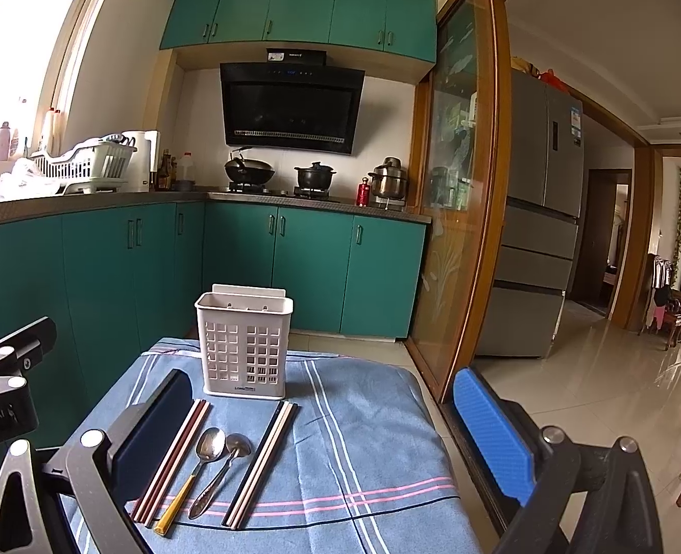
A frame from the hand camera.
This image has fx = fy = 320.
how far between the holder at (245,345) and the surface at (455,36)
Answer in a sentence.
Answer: A string stretched from the holder at (245,345) to the surface at (455,36) would measure 193.2 cm.
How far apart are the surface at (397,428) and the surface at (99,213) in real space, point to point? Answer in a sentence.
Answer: The estimated distance from the surface at (99,213) to the surface at (397,428) is 95.1 cm.
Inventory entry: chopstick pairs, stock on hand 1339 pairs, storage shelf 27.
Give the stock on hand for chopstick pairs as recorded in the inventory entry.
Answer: The stock on hand is 1339 pairs.
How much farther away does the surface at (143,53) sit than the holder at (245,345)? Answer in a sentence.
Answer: The additional distance from the camera to the surface at (143,53), beyond the holder at (245,345), is 82.2 cm.
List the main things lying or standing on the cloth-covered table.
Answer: Plastic caddy, two spoons, chopsticks
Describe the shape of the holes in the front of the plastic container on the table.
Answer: The holes are roughly square and arranged in a grid.
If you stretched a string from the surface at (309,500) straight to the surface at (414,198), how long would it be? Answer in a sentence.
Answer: Taking depth into account, the surface at (309,500) and the surface at (414,198) are 205.0 cm apart.
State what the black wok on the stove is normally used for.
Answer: Cooking and stir-frying food
